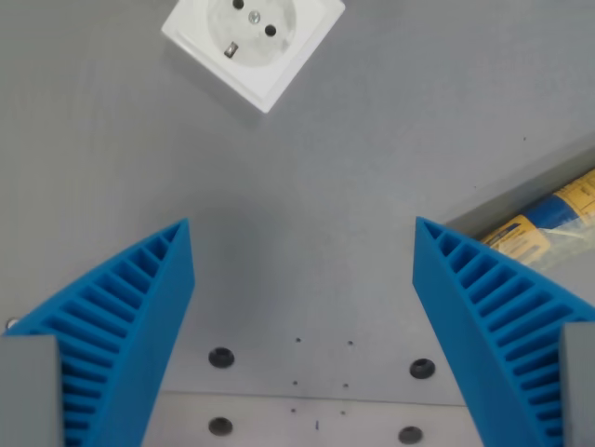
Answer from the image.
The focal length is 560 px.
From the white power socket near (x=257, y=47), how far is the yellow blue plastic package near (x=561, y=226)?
19.4 cm
